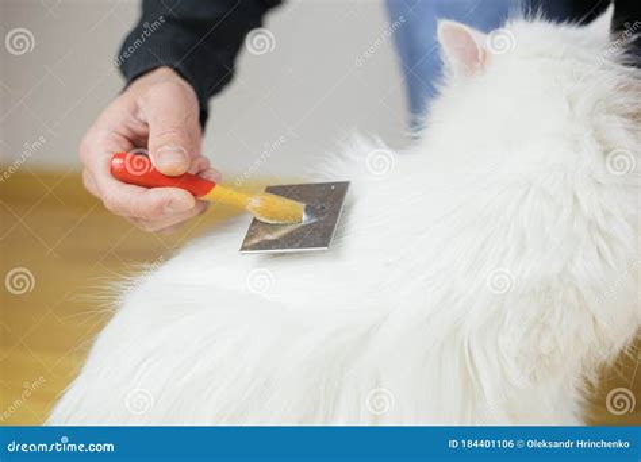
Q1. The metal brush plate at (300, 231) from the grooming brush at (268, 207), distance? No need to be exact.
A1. About 32 millimeters

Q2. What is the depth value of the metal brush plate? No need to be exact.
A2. About 818 millimeters

